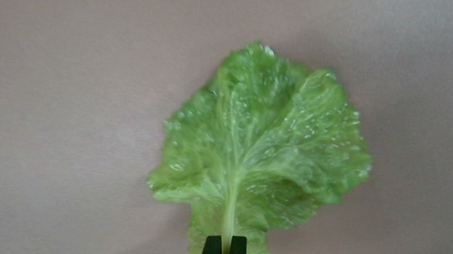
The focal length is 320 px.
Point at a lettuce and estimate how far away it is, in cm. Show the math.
Pixel: (263, 147)
Edges: (192, 214), (336, 81)
Span in the image = √((336 - 192)² + (214 - 81)²) = 196 px
Actual span ≈ 12.5 cm
Depth = focal length × actual span / span in the image = 320 × 12.5 / 196 = 20.4 cm
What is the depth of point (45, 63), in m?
0.203
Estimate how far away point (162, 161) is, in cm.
20.8
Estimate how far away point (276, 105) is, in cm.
19.8
